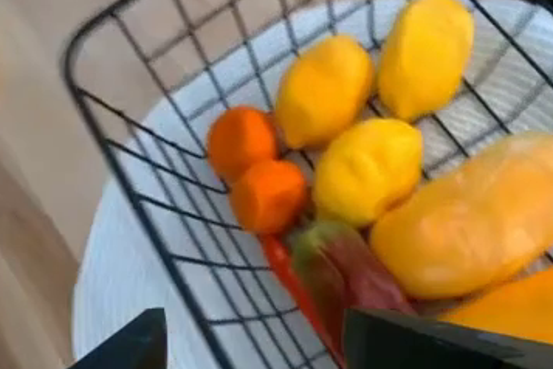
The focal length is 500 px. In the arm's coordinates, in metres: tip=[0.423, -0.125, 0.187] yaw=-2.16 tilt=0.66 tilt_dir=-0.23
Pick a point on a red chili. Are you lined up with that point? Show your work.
Red chili: pixel (284, 270)
Going straight down, the gripper lands at: (317, 354)
Offset right in the image ≈ -0.015 m
Offset up in the image ≈ 0.046 m
Image right, in the arm's axes = (cos(yaw), sin(yaw)) = (cos(-2.16), sin(-2.16)) = (-0.556, -0.831)
Image up, in the arm's axes = (-sin(yaw), cos(yaw)) = (0.831, -0.556)
Move = offset right · image right + offset up · image up = -0.015 · (-0.556, -0.831) + 0.046 · (0.831, -0.556) = (0.047, -0.013) m
Target = tip + move = (0.423, -0.125) + (0.047, -0.013) = (0.470, -0.138) m
Length of the move = √(0.047² + (-0.013)²) = 0.049 m
Lined up (within 0.02 m)? 0.049 ≥ 0.02, so no
